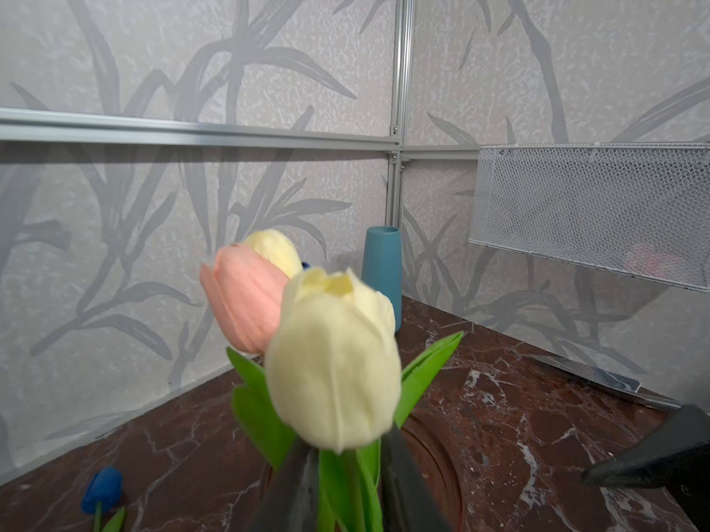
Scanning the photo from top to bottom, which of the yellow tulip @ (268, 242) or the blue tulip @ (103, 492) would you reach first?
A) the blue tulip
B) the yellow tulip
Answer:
B
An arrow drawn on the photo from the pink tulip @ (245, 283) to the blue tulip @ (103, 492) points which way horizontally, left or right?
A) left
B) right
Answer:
A
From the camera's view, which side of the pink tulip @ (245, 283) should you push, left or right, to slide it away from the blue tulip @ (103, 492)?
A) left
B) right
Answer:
A
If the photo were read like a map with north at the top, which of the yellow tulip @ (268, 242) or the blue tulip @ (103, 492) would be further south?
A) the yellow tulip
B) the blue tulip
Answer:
B
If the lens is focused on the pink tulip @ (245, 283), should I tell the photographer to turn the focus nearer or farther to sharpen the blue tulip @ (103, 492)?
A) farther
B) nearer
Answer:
A
